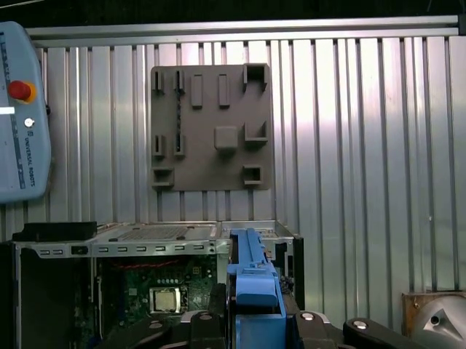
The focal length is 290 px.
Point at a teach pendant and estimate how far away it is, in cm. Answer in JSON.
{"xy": [22, 109], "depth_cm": 46.4}
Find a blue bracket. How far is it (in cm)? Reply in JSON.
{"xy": [251, 279], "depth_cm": 12.6}
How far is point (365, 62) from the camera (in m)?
0.507
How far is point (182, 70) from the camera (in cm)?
48.1
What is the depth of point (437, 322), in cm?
45.8
